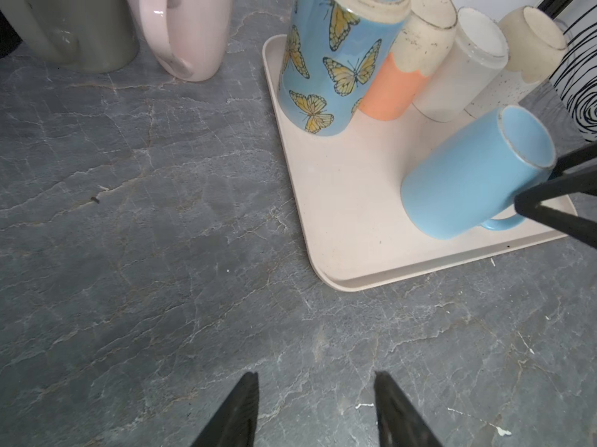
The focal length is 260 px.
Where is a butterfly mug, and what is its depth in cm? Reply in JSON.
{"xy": [341, 34], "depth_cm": 18.1}
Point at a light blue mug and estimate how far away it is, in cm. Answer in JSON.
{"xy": [498, 156], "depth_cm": 19.2}
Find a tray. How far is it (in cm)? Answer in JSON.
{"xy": [367, 247], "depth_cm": 24.2}
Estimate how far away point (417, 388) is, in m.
0.216
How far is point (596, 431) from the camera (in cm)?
25.7
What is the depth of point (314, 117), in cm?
24.5
